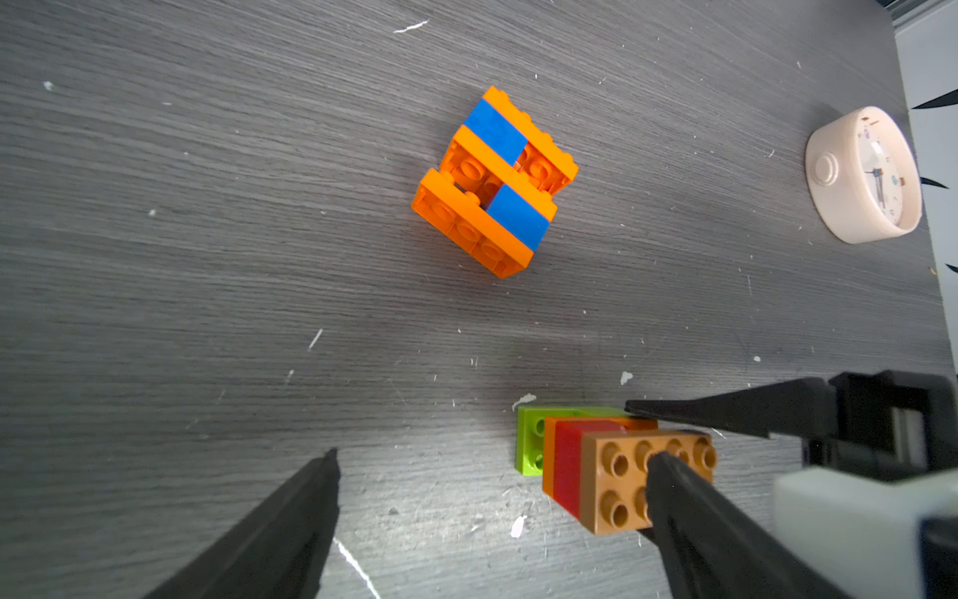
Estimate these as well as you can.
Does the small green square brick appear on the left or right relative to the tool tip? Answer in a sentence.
With the gripper as reference, the small green square brick sits to the right.

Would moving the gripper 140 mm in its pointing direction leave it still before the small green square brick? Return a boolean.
False

